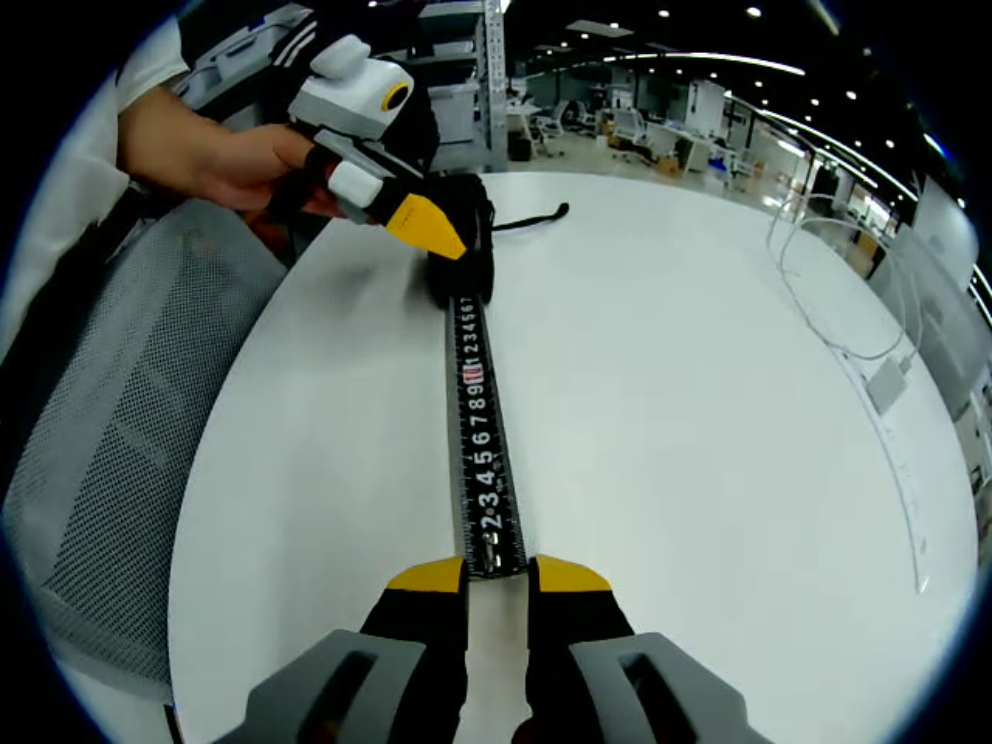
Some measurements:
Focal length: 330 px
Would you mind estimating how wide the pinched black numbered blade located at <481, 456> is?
approx. 2.3 centimeters
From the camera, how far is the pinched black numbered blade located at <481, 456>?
approx. 13.5 centimeters
